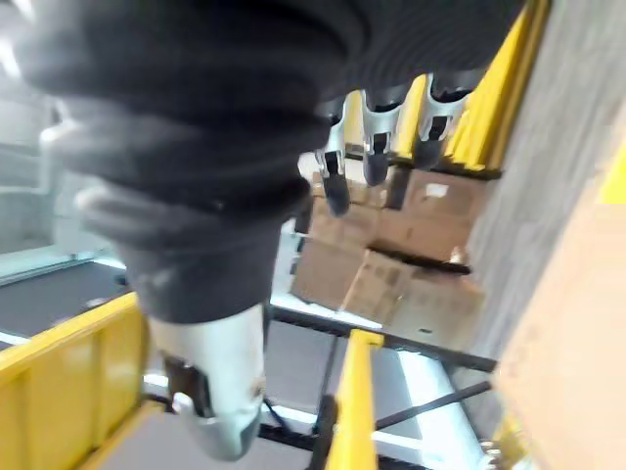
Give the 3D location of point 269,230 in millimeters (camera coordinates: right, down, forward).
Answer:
(-7, -5, 72)

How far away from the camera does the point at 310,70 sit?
0.061 meters

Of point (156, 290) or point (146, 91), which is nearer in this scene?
point (146, 91)

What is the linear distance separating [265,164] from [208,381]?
61 millimetres

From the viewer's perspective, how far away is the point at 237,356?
85 millimetres

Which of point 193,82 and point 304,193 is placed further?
point 304,193

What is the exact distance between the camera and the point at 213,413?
9.1 centimetres

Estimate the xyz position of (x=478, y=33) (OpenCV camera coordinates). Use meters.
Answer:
(0.044, -0.053, 0.076)

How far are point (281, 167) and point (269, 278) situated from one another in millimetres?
31

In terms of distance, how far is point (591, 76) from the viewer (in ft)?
3.721

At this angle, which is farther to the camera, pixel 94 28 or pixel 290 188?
pixel 290 188

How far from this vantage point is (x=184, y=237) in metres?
0.063

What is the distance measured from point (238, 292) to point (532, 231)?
141.7cm

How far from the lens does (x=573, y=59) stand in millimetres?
1259

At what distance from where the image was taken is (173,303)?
0.073 metres

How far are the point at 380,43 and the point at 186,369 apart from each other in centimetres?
9.6

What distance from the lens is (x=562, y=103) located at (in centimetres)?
125.2

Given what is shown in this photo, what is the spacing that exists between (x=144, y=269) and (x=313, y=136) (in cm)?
4.9

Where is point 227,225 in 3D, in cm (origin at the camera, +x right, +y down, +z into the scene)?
(-1.5, -0.5, 6.4)

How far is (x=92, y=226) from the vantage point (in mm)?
67

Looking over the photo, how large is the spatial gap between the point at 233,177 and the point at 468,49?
0.071 meters
